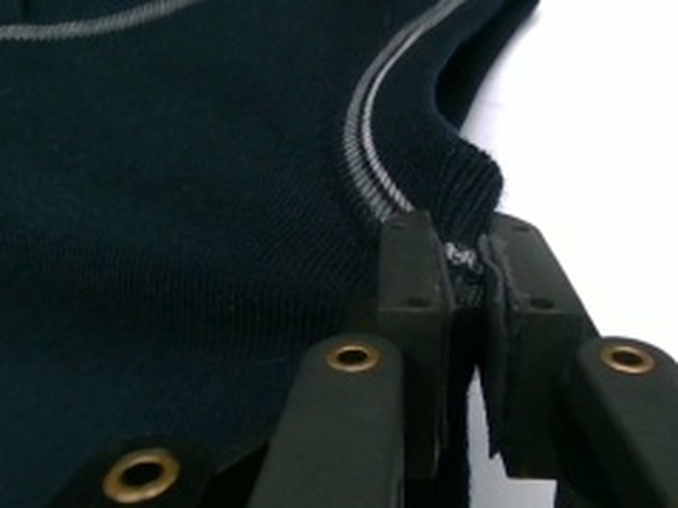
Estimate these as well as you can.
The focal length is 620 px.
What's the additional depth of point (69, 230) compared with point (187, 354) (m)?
0.024 metres
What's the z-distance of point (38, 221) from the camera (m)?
0.178 metres
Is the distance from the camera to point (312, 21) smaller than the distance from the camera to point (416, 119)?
nope
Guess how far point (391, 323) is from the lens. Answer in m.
0.079 metres
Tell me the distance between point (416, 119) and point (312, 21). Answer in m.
0.078 metres
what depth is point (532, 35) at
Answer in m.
0.251 metres
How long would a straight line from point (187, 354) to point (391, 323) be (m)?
0.085 metres
